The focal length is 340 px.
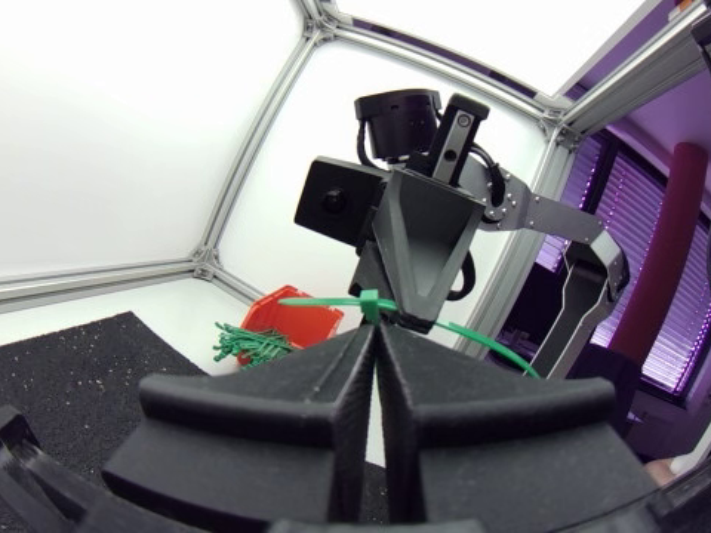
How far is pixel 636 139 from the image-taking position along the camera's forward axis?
5.992ft

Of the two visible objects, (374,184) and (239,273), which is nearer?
(374,184)

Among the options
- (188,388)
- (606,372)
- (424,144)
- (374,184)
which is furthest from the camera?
(606,372)

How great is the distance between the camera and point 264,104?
793 millimetres

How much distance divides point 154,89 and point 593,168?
3004 mm

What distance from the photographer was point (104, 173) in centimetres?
44.7

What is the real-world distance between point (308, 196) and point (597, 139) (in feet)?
10.028

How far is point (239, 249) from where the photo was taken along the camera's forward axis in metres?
0.869

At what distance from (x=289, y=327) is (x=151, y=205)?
403 millimetres

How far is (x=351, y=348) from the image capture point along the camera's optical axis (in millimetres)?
80

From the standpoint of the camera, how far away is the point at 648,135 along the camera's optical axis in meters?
1.788

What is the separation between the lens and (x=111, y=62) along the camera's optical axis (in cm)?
33.7

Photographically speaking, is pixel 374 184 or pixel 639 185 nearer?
pixel 374 184

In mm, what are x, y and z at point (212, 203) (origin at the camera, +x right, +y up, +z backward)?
(-383, 161, -827)

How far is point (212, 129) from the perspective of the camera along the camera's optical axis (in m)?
0.678

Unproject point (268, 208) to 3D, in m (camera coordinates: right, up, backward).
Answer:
(-0.227, 0.149, -0.845)

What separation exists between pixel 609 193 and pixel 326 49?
2.636 meters

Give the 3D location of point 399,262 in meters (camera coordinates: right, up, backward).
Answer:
(0.015, 0.001, -0.117)

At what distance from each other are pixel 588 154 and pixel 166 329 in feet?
9.993

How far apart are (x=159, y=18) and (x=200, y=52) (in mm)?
143

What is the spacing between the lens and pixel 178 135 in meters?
0.585

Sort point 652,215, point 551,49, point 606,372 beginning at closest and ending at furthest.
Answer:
point 551,49 < point 606,372 < point 652,215

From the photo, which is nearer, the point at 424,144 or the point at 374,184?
the point at 374,184
